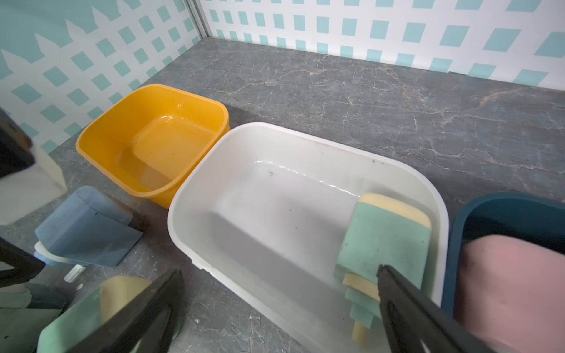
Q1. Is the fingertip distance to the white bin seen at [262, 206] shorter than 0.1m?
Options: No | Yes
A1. No

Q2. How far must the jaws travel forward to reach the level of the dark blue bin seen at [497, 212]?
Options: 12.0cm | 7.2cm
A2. 7.2cm

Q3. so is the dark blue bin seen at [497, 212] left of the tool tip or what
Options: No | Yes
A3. No

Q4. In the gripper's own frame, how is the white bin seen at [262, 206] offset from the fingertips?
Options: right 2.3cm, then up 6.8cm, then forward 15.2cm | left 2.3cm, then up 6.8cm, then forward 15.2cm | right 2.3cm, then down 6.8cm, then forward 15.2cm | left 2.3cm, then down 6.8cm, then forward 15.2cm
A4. left 2.3cm, then down 6.8cm, then forward 15.2cm

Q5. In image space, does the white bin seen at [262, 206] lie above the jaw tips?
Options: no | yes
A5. yes

